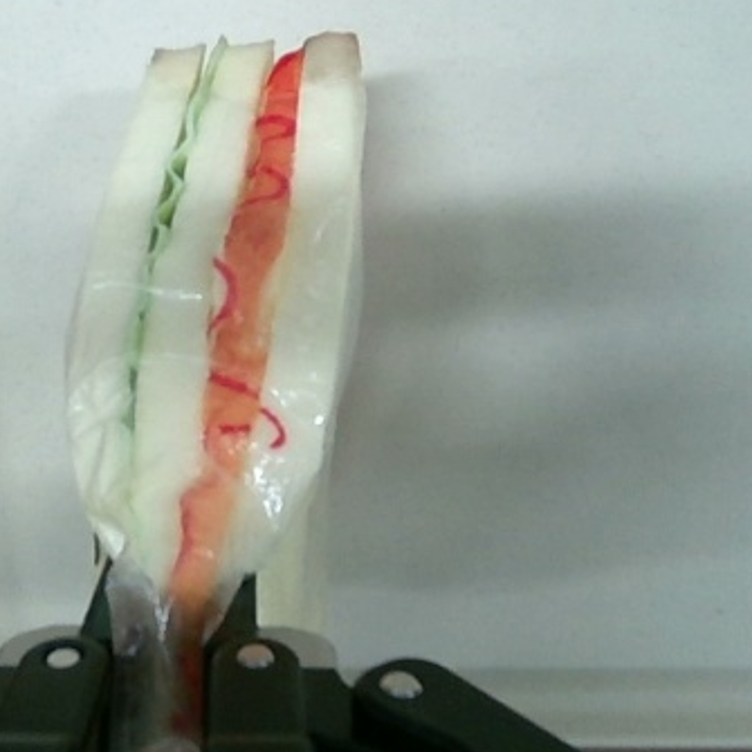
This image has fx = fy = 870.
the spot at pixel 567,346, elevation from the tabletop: 0.0 centimeters.
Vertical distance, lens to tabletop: 23.8 centimeters.
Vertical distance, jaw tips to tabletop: 9.2 centimeters.
